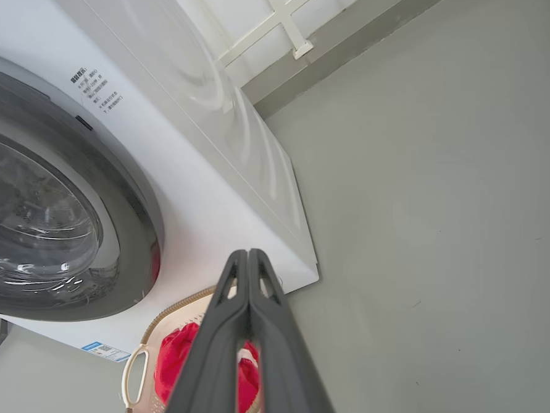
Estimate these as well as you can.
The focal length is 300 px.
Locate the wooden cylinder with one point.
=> No wooden cylinder in view, so I can't say.
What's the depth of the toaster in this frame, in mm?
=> I don't see the toaster anywhere in the frame.
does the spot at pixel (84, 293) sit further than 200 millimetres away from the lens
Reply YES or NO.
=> YES
